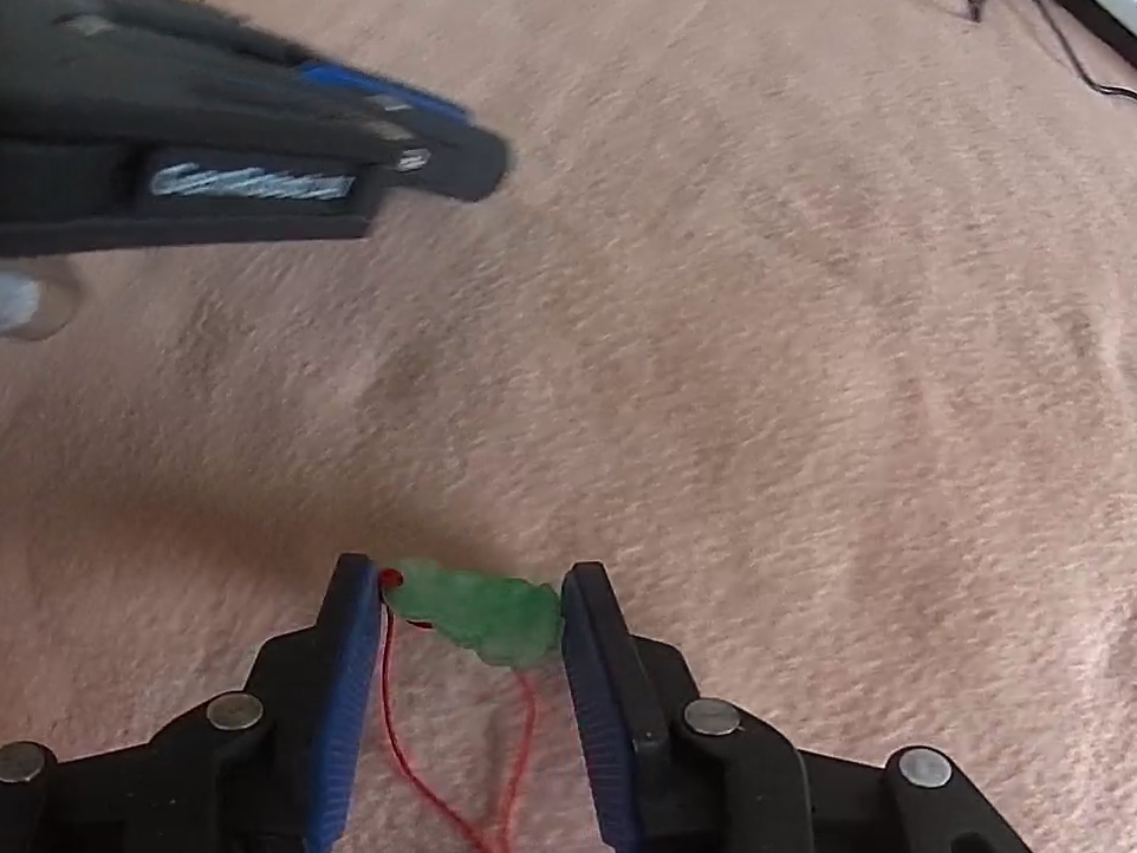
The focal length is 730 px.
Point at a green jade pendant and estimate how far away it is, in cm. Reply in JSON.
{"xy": [483, 610], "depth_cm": 12.2}
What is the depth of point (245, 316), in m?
0.17
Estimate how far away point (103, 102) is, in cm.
6.5
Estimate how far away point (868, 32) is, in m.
0.23
